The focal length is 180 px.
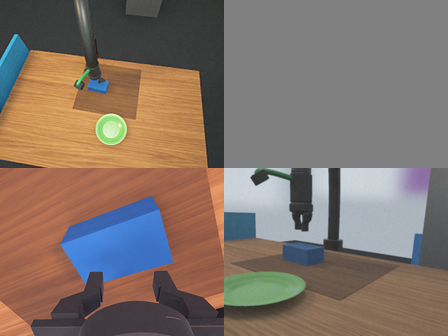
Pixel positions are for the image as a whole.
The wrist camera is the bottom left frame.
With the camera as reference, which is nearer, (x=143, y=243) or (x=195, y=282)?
(x=143, y=243)

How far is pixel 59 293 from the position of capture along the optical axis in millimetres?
282

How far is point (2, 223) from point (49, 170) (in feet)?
0.298

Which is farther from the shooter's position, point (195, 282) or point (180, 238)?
point (195, 282)

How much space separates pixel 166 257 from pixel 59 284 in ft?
0.545

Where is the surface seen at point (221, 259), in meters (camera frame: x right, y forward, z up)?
(0.147, 0.240, -0.010)

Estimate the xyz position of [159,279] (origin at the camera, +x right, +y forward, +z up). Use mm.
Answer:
(36, 135, -21)

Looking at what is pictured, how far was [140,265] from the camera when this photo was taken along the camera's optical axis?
19.4 cm

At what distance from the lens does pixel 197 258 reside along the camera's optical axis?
240mm

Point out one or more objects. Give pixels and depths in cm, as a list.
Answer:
- block (119, 242): 17.8 cm

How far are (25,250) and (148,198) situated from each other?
171mm

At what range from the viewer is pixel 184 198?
0.197m

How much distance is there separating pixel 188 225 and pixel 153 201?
6.3cm

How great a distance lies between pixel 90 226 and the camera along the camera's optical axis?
18.9cm

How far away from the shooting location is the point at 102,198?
199 mm

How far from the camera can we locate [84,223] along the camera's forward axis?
204 millimetres

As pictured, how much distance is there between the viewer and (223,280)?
0.259 metres
